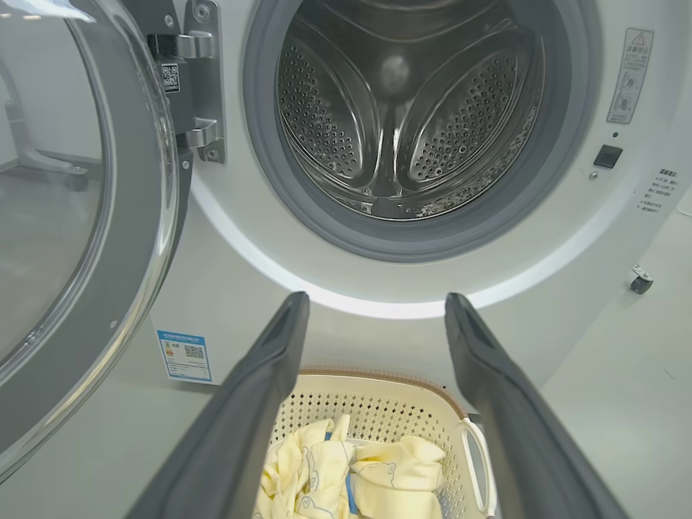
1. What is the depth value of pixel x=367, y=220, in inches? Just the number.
16.5
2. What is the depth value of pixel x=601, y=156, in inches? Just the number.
13.0
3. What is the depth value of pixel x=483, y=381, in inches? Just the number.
3.0
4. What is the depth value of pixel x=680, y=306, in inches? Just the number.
37.4
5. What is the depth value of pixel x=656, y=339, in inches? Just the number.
32.2
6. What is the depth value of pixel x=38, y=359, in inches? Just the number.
8.7
